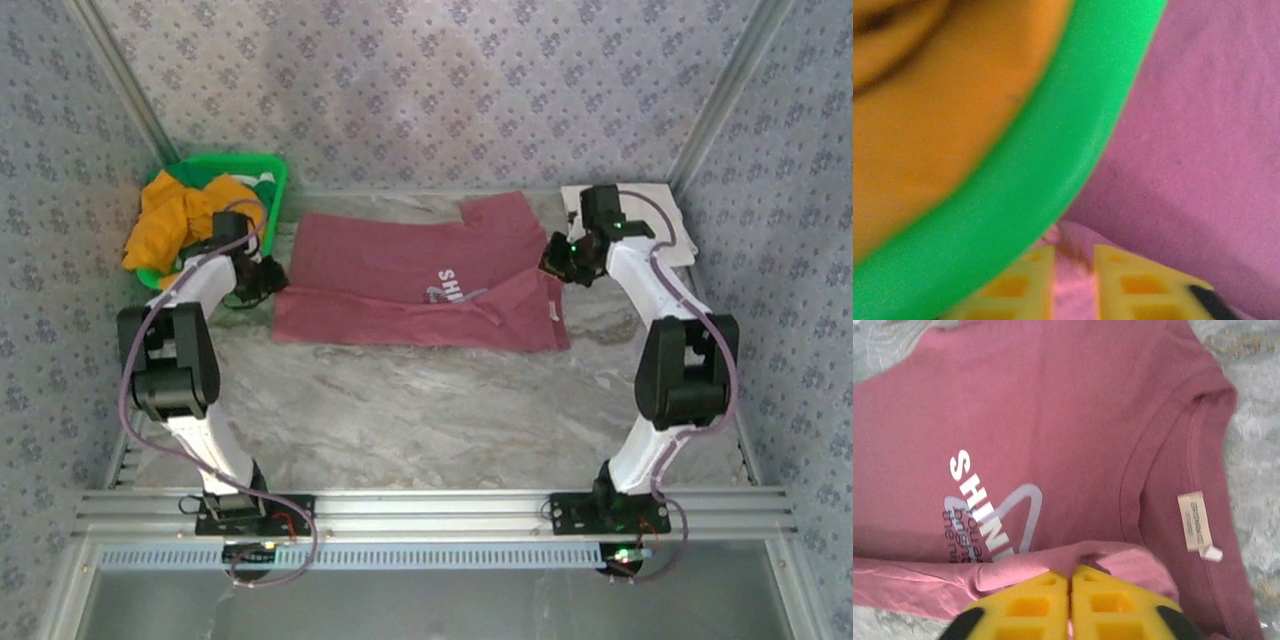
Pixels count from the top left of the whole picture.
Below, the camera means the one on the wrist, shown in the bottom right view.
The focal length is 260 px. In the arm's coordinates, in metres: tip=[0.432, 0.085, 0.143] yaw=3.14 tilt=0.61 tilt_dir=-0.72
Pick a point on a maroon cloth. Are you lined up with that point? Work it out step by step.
Maroon cloth: at (1053, 407)
Going straight down, the gripper lands at: (1143, 516)
Offset right in the picture: about -0.077 m
Offset up in the picture: about 0.092 m
Picture right, in the arm's axes = (cos(yaw), sin(yaw)) = (cos(3.14), sin(3.14)) = (-1.000, 0.002)
Picture up, in the arm's axes = (-sin(yaw), cos(yaw)) = (-0.002, -1.000)
Move = offset right * picture right + offset up * picture up = -0.077 * (-1.000, 0.002) + 0.092 * (-0.002, -1.000) = (0.077, -0.092) m
New position = tip + move = (0.432, 0.085) + (0.077, -0.092) = (0.509, -0.007) m
Distance to move = sqrt(0.077^2 + (-0.092)^2) = 0.120 m
Lined up (within 0.02 m)? 0.120 >= 0.02, so no
